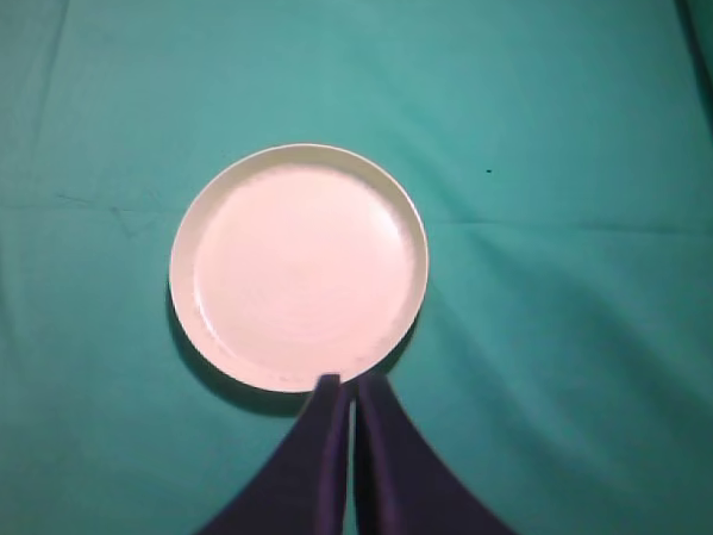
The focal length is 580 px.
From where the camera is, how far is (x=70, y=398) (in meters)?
0.429

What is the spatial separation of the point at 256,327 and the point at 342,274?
7.6 cm

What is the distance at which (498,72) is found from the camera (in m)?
0.506

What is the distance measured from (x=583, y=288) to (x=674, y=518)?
0.158 m

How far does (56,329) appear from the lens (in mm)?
448

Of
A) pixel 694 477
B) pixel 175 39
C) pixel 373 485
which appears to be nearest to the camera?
pixel 373 485

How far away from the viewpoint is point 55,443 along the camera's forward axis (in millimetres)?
418

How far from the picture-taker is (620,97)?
0.490m

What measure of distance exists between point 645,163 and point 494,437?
0.249m

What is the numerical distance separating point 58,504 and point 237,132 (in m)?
0.310

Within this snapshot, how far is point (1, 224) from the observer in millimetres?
482

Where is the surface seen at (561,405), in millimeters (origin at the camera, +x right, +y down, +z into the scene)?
(142, 95, 413)

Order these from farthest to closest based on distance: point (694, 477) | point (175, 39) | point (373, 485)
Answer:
point (175, 39)
point (694, 477)
point (373, 485)

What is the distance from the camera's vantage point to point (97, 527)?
1.309 feet

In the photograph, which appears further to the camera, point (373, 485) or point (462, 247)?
point (462, 247)

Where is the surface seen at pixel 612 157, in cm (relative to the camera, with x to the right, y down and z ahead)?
(20.7, -8.9, 47.3)

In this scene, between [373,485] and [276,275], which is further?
[276,275]

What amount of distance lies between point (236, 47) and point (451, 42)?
0.197 metres

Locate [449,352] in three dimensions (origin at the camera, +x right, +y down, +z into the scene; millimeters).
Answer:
(68, 61, 429)

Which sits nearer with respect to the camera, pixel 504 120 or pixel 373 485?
pixel 373 485

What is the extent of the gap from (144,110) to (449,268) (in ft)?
0.994

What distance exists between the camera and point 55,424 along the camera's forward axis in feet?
1.387

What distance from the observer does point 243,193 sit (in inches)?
18.79
